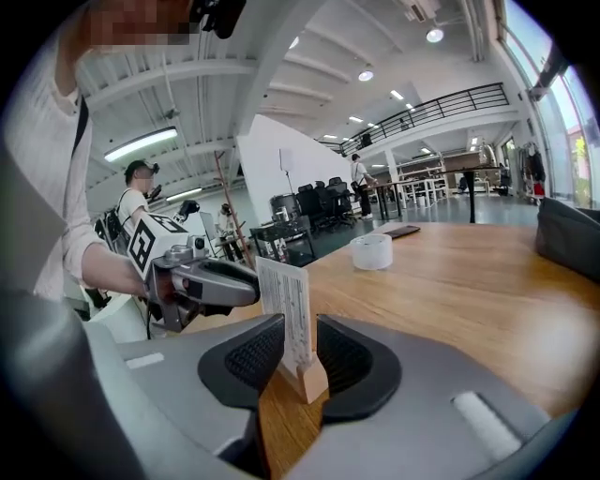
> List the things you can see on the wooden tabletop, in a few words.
Card in a wooden stand, white roll, phone, dark bag
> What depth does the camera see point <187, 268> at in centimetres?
13.8 cm
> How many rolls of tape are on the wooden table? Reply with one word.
One
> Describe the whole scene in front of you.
Your gripper's dark jaws are around a small wooden stand holding an upright card on a wooden table, and another gripper reaches in from the left beside a person in a light top. A white roll and a dark, flat phone-like object lie further back on the table. Behind is a large, bright workspace with a high white ceiling, black chairs, a railed upper level and several people.
